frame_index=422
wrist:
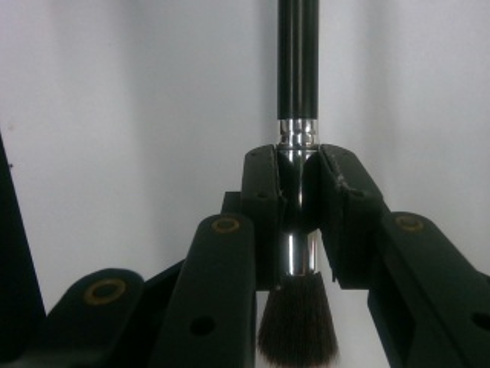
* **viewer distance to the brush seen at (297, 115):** 3.3 inches
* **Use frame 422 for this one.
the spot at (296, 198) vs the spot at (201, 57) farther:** the spot at (201, 57)
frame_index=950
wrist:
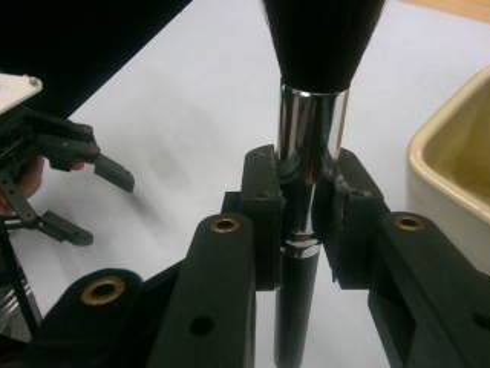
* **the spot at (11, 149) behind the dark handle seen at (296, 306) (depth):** 6.7 inches
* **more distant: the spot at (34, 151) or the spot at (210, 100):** the spot at (210, 100)
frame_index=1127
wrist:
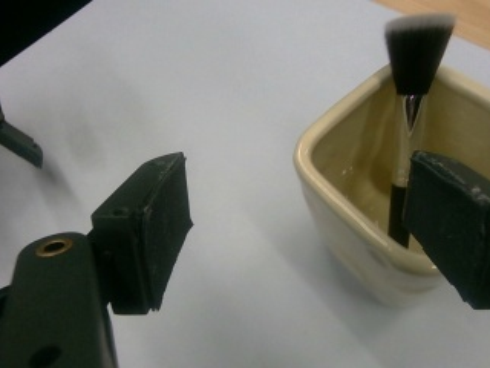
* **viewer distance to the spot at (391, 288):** 6.3 inches
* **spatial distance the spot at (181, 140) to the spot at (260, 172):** 3.4 inches
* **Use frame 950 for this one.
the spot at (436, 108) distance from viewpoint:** 10.8 inches
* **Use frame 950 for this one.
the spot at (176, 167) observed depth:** 14.6 inches
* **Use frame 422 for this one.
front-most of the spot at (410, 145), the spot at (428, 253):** the spot at (428, 253)
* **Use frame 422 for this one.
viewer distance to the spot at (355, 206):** 2.8 inches
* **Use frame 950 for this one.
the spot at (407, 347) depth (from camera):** 2.6 inches
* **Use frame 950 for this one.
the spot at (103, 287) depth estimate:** 2.5 inches
